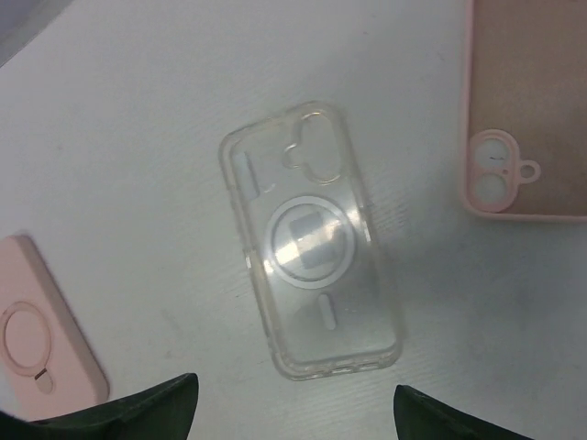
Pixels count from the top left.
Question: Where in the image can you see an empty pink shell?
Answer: 527,110

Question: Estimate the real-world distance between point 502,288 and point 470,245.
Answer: About 2.5 centimetres

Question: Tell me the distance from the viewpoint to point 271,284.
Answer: About 20.6 centimetres

